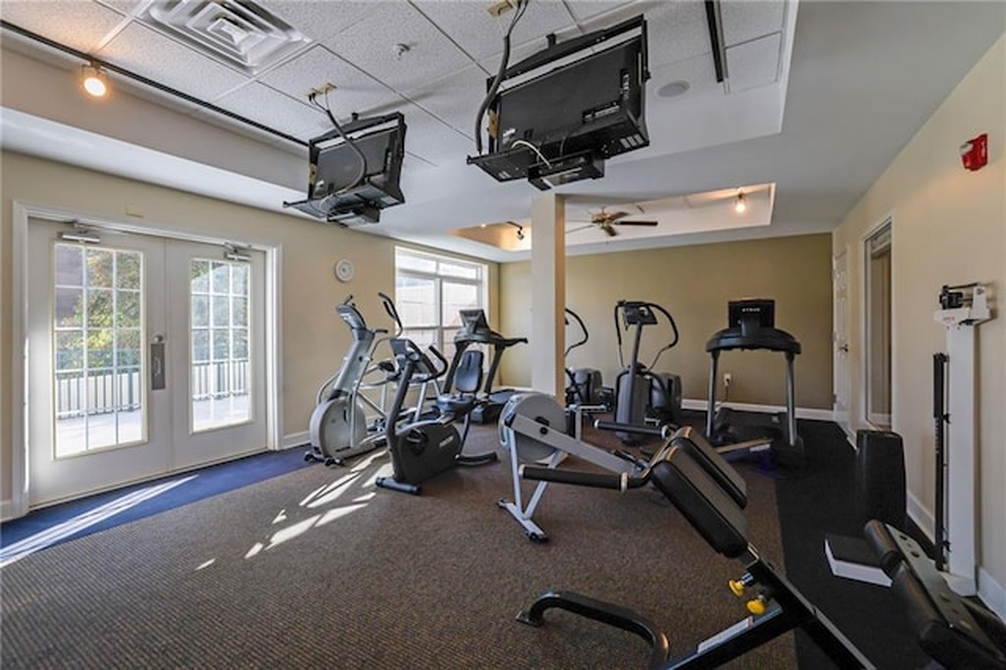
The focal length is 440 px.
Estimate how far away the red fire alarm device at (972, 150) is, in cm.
206.6
